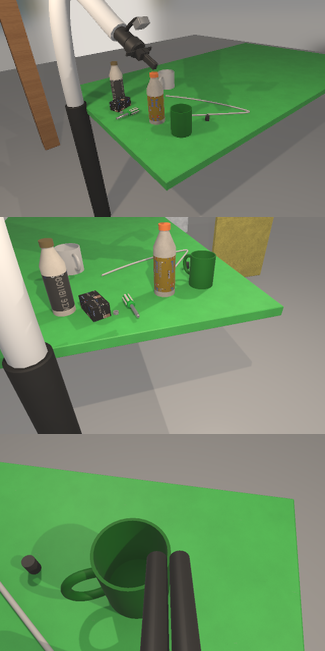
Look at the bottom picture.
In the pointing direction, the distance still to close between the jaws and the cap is 0.179 meters.
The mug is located 0.249 meters from the end effector's fingertips.
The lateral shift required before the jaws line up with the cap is 0.150 meters left.
